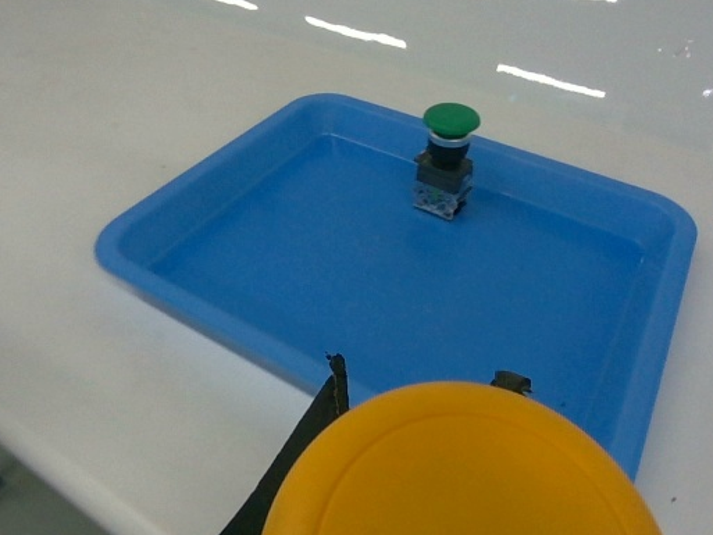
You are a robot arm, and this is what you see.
| real distance the surface at (494,22) to the surface at (477,502) (mm) | 582 |
| the surface at (241,402) distance to camera (mm) | 296 |
| shallower of the surface at (209,24) and the surface at (685,193) | surface at (685,193) |
| camera-to-surface at (505,464) distance (mm) | 66 |
| the surface at (477,502) observed depth (mm) | 64 |
| the surface at (505,464) → the surface at (241,402) length (mm) | 249 |
| camera-to-surface at (96,350) distance (mm) | 321 |
| camera depth of the surface at (494,22) (mm) | 559 |
